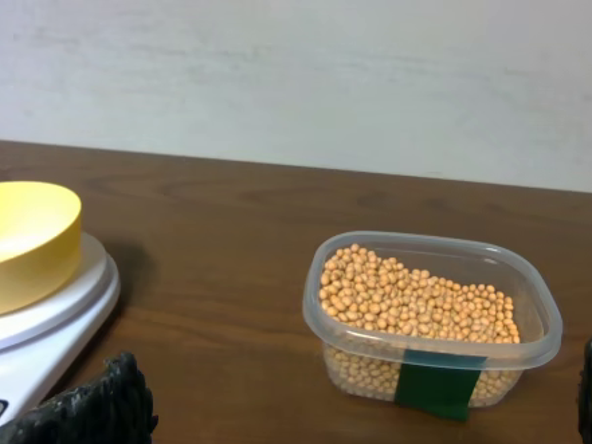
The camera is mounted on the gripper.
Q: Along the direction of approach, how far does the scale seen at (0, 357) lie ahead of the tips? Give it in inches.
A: It's 5 in.
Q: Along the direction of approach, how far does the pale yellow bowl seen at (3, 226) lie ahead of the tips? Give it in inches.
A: It's 9 in.
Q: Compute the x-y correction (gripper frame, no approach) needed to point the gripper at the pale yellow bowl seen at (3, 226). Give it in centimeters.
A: Go 27 cm left and 6 cm down.
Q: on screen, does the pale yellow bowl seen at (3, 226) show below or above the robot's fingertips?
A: In the photo, the pale yellow bowl seen at (3, 226) is above the robot's fingertips.
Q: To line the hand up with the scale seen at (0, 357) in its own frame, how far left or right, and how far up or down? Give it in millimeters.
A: It's 219 mm left and 107 mm down.
